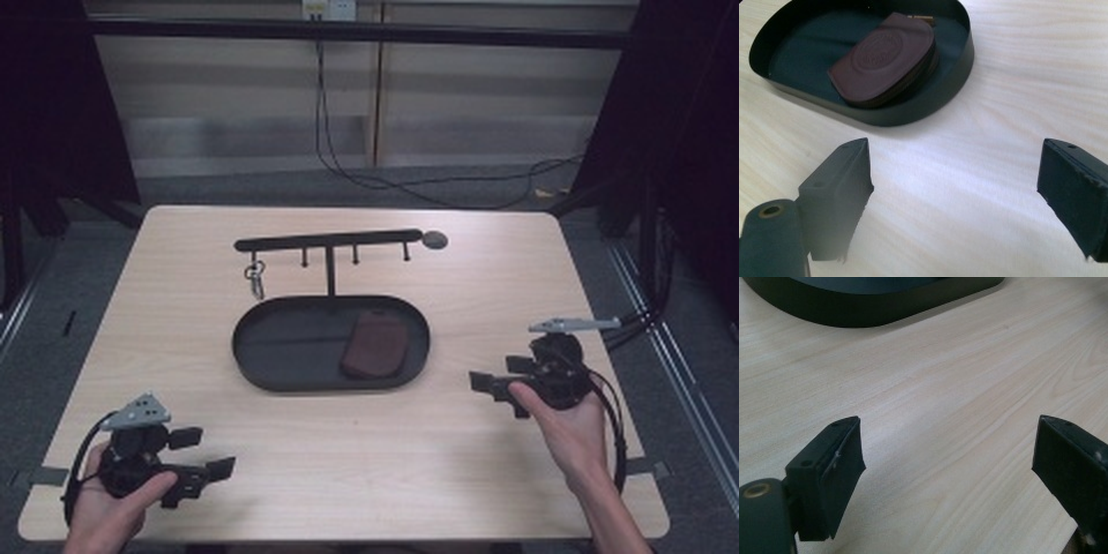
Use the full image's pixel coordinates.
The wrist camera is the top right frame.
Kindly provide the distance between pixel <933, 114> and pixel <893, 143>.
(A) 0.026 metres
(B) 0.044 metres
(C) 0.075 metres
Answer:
(B) 0.044 metres
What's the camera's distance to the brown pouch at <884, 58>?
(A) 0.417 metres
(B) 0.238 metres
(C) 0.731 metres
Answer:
(B) 0.238 metres
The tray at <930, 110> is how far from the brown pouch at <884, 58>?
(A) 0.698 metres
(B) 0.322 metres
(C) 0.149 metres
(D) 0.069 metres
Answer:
(D) 0.069 metres
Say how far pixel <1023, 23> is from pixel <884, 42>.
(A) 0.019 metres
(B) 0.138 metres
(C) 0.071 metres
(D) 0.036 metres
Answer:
(B) 0.138 metres
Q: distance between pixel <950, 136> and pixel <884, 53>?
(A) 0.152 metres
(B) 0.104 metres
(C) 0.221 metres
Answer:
(B) 0.104 metres
